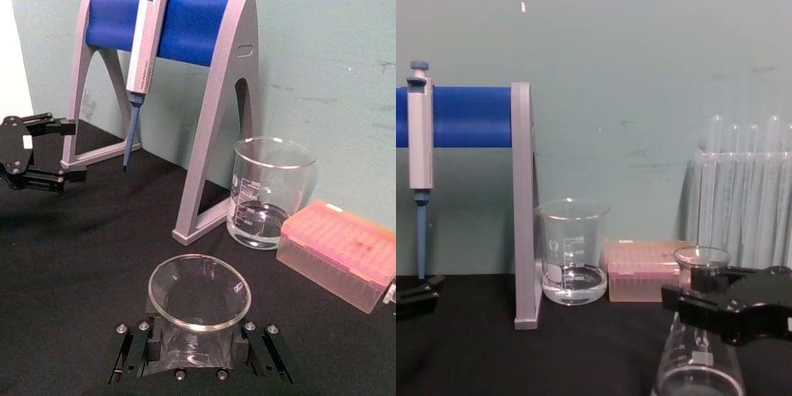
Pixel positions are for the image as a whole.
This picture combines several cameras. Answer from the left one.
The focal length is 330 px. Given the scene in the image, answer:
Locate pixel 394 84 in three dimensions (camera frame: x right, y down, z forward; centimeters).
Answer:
(19.9, -11.5, 33.8)

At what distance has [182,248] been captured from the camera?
401mm

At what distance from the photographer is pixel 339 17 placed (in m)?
0.351

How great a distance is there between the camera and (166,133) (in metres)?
0.603

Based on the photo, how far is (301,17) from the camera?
1.232 ft

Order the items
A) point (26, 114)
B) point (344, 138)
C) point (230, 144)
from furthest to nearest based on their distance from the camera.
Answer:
1. point (26, 114)
2. point (230, 144)
3. point (344, 138)

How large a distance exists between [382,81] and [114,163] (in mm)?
429

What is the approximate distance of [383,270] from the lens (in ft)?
1.051

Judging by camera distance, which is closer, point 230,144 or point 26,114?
point 230,144

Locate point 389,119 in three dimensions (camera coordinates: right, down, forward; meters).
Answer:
(0.202, -0.083, 0.353)

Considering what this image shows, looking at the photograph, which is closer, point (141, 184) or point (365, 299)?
point (365, 299)

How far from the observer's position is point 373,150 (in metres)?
0.373

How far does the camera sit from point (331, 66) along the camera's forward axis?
0.373m

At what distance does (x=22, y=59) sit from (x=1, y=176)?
0.794m

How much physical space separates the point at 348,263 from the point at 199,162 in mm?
187

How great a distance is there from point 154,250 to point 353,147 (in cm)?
26.3

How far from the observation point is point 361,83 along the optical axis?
1.175 feet

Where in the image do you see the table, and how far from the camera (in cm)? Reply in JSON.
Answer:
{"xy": [100, 198], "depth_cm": 48.5}
